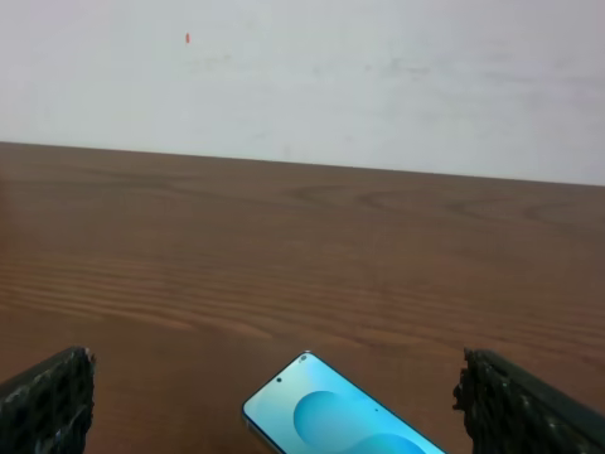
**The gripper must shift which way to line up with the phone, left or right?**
Right.

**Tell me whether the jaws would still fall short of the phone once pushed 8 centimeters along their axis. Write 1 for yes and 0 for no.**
1

